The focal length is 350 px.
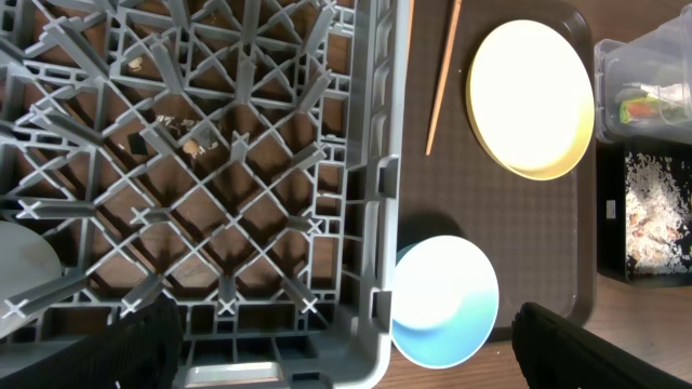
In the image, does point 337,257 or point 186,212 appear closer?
point 186,212

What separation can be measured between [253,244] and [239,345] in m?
0.081

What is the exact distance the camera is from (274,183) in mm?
306

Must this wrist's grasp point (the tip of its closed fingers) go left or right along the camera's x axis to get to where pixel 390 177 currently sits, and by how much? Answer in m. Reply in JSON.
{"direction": "right", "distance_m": 0.032}

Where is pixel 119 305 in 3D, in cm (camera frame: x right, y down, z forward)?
(-17.6, 8.5, 26.7)

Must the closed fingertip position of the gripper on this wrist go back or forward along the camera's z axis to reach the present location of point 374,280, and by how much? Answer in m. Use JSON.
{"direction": "forward", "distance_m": 0.167}

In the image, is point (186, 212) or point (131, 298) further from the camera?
point (186, 212)

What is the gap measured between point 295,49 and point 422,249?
220mm

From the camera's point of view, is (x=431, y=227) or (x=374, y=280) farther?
(x=431, y=227)

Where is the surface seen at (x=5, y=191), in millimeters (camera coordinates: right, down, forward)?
(-244, -2, 248)

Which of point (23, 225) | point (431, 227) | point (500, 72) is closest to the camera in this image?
point (23, 225)

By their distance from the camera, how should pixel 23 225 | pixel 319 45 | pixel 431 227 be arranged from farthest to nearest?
pixel 431 227 → pixel 319 45 → pixel 23 225

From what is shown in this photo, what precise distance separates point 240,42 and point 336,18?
0.096 meters

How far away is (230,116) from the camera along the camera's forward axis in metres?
0.303

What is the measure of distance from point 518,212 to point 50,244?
1.456 ft

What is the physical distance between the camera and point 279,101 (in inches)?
12.41

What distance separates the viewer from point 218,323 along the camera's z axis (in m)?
0.290

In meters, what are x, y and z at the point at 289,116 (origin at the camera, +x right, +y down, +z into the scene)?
(-0.053, -0.070, 0.313)

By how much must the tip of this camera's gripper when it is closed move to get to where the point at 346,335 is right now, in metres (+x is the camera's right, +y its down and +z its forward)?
(-0.001, 0.083, 0.196)

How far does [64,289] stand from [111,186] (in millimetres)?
77

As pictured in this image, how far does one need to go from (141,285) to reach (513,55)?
1.459ft

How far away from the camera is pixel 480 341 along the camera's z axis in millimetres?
326

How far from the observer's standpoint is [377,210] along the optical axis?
27.3cm

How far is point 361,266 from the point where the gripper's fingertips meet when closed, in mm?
191

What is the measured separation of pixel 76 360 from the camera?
6.1cm

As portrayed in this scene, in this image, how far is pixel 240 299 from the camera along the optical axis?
0.971 feet

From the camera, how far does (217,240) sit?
297 mm
